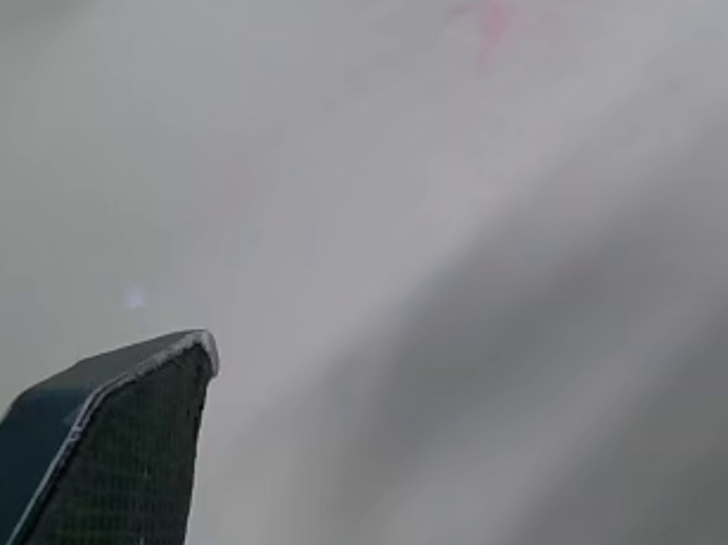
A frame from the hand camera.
1. From where this photo was taken, how far away is point (409, 188)? [inches] Tell me briefly.
In this image, the depth of point (409, 188) is roughly 6.7 inches.
2. how far is point (544, 43) from point (409, 188) in real life
[inches] Tell me briefly.
The vector from point (409, 188) to point (544, 43) has a length of 1.6 inches.
3. i need the depth for point (544, 43)
[inches] Tell me briefly.
Point (544, 43) lies at roughly 7.0 inches from the camera.
